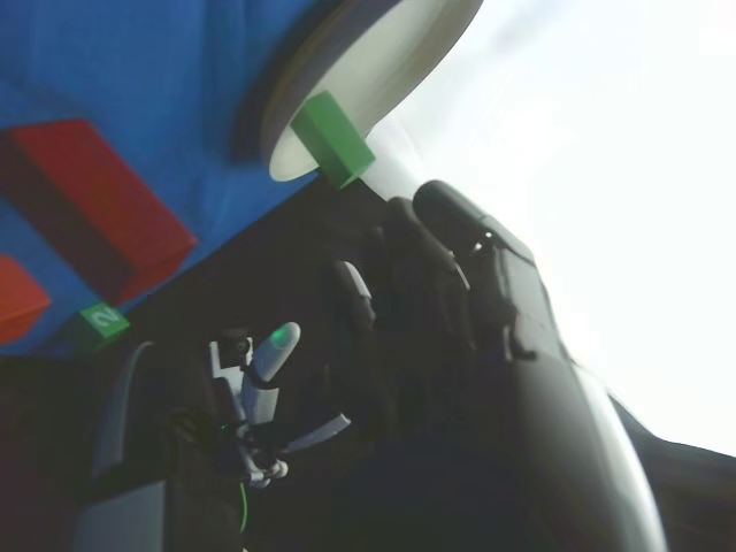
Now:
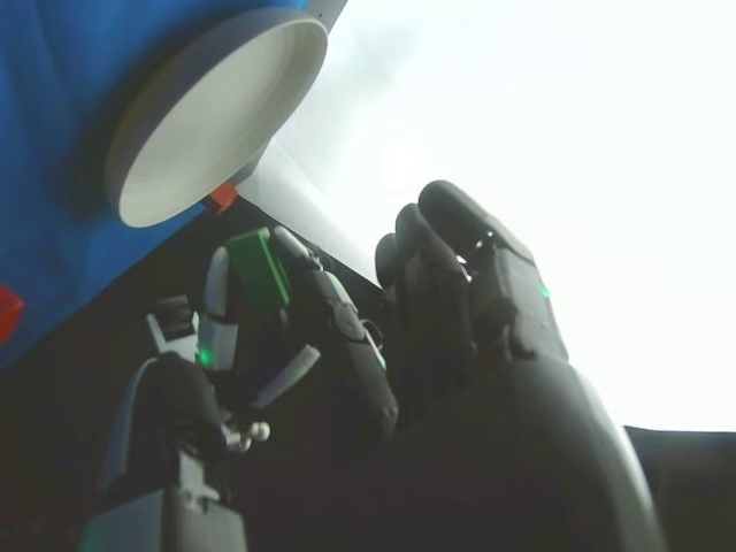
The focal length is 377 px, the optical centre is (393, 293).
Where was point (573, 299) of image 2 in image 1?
[694, 315]
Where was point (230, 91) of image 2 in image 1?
[375, 53]
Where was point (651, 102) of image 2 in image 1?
out of view
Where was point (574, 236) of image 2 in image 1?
[712, 244]
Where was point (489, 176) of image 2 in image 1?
[623, 166]
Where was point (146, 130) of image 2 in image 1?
[314, 80]
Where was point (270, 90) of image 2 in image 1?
[410, 56]
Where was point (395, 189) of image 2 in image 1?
[509, 172]
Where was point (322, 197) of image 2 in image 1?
[429, 175]
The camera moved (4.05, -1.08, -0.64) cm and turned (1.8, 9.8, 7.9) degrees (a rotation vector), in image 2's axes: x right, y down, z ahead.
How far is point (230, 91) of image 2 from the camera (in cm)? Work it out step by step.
Same point in image 1: (375, 53)
Lens distortion: small
Corrected for the turn = (375, 53) rotated by (-1.8, -9.8, -7.9) degrees = (278, 72)
Disparity in x = 278 - 230 = 48 px
Pixels from centre = 278 - 393 = -115 px
Depth = (focal length * move right - pixels from centre * move ahead) / disparity = (377 * 4.05 - (-115) * (-0.64)) / 48 = (1526.85 - 73.6) / 48 = 1453.25 / 48 = 30.3 cm
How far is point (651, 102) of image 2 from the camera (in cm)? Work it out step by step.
Same point in image 1: out of view, so can't triangulate
Depth by eye ~ 34.1 cm
